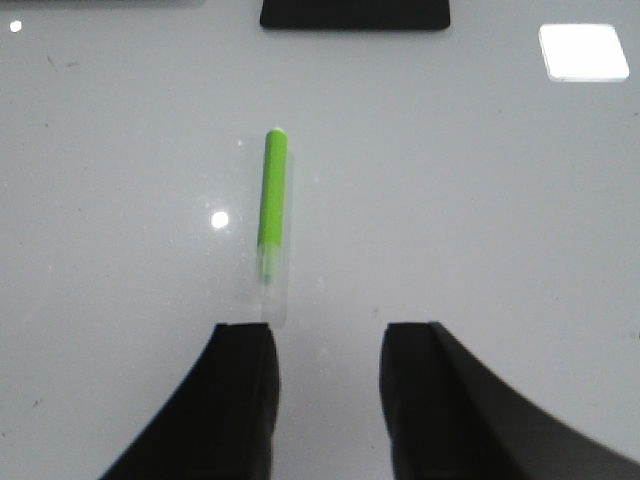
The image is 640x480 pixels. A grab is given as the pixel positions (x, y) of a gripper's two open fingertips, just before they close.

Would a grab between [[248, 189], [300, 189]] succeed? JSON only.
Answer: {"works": true}

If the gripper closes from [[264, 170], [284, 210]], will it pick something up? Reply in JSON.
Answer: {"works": false, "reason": "too_narrow"}

